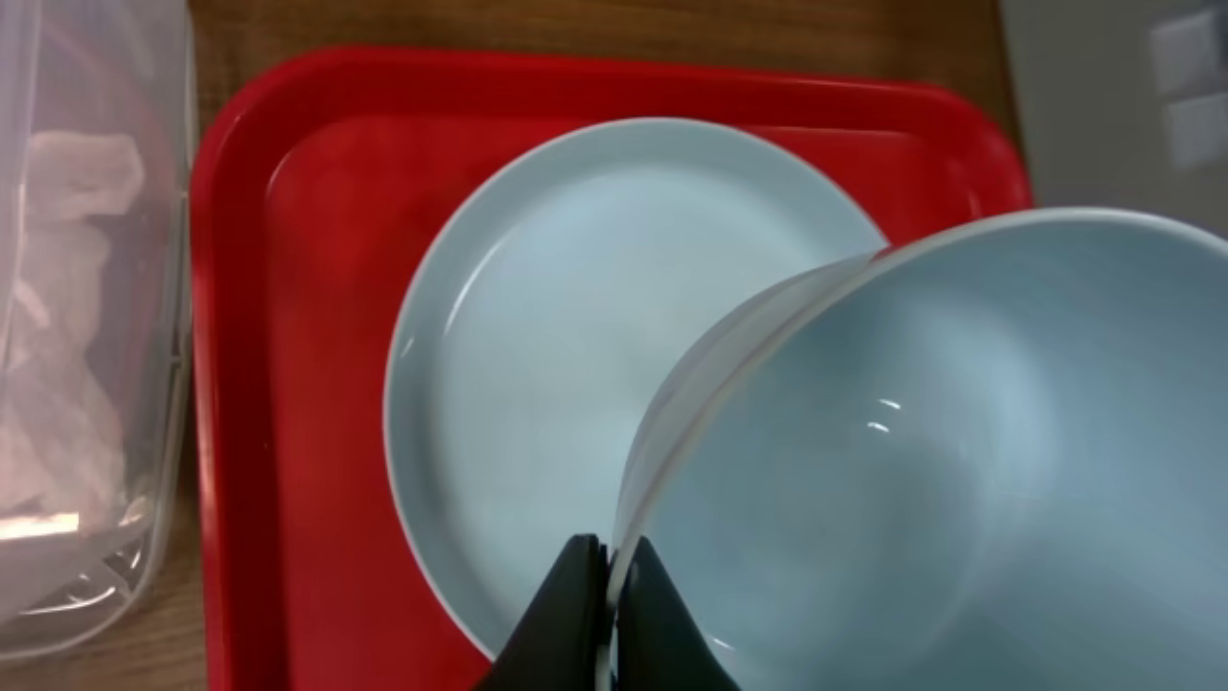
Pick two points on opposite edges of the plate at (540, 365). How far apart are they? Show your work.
Physical size ~ 16.1 cm
Opposite edges: (401, 518), (753, 138)
Size in the image = sqrt((753 - 401)**2 + (518 - 138)**2) = 518 px
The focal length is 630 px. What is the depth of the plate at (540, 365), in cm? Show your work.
Depth = focal length * physical size / size in the image = 630 * 16.1 / 518 = 19.6 cm
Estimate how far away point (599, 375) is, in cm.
20.0
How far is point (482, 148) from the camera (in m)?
0.20
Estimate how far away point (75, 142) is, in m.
0.14
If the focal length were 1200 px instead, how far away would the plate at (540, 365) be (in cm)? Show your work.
Depth = focal length * physical size / size in the image = 1200 * 16.1 / 518 = 37.3 cm
